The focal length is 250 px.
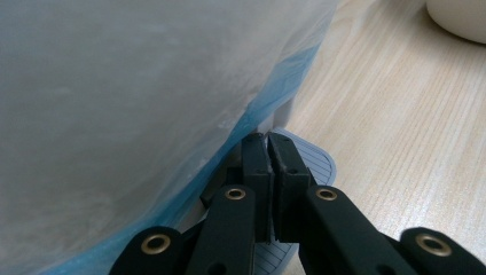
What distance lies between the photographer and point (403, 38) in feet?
0.622

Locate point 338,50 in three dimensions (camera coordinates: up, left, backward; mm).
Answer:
(65, -72, -186)

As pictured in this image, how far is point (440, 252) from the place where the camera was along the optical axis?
0.174 ft

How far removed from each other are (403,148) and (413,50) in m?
0.092

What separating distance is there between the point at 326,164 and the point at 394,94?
0.071 m

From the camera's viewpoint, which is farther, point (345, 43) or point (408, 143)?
point (345, 43)

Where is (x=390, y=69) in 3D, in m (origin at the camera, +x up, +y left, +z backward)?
(0.047, -0.101, -0.170)

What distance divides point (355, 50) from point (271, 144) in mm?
134

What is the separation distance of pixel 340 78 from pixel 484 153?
0.280ft

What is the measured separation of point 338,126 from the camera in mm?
143

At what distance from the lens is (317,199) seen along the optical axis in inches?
2.61

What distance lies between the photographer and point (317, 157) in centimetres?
13.1

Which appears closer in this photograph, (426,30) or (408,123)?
(408,123)

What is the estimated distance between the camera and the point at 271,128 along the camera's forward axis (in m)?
0.126

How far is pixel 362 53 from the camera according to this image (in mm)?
182

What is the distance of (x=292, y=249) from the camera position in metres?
0.098

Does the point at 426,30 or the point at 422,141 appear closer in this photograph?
the point at 422,141

